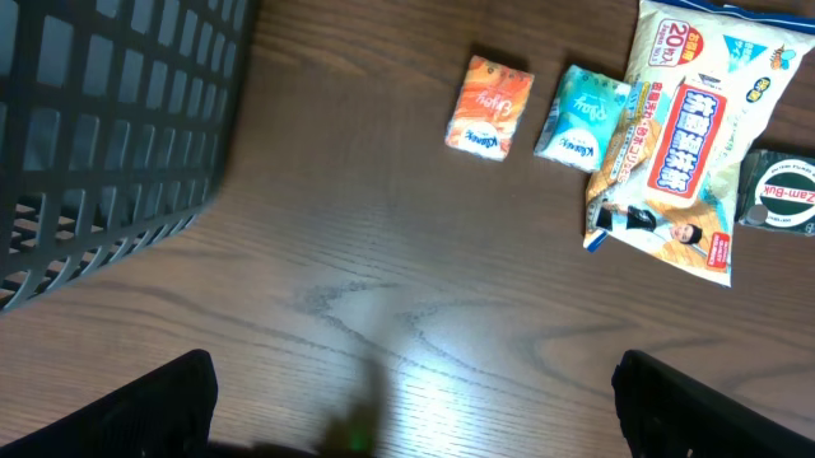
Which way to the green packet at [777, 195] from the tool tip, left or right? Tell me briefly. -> In this image, the green packet at [777, 195] sits on the gripper's right.
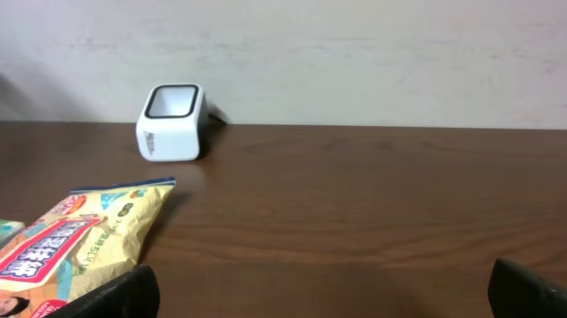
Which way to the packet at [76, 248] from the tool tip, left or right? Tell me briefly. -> In this image, the packet at [76, 248] sits on the gripper's left.
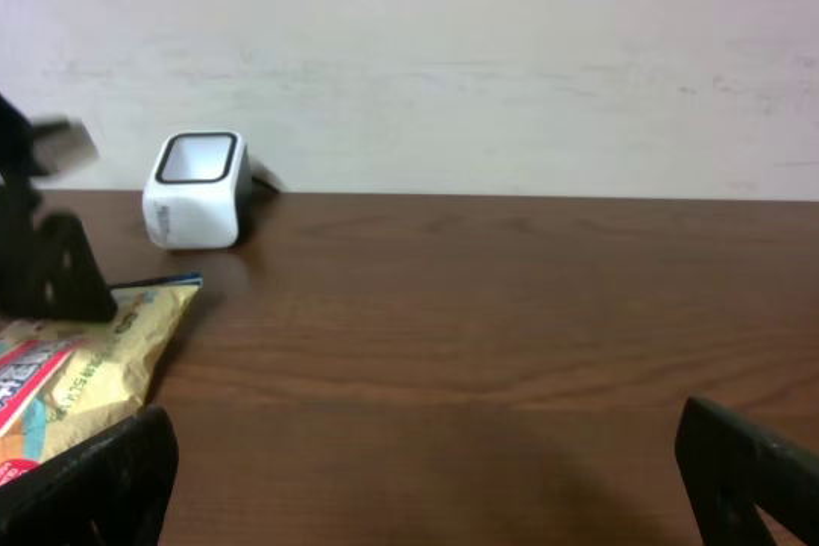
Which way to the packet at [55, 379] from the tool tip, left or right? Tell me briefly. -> In this image, the packet at [55, 379] sits on the gripper's left.
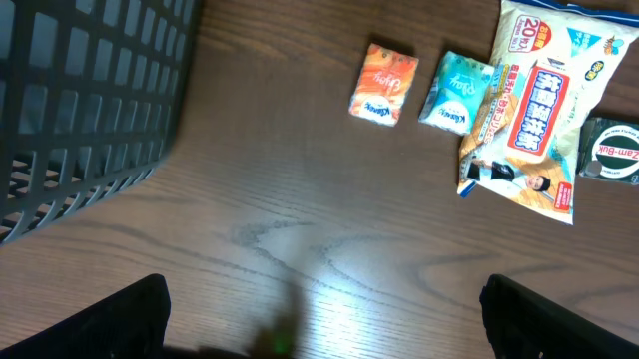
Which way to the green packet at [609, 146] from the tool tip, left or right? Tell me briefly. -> In this image, the green packet at [609, 146] sits on the gripper's right.
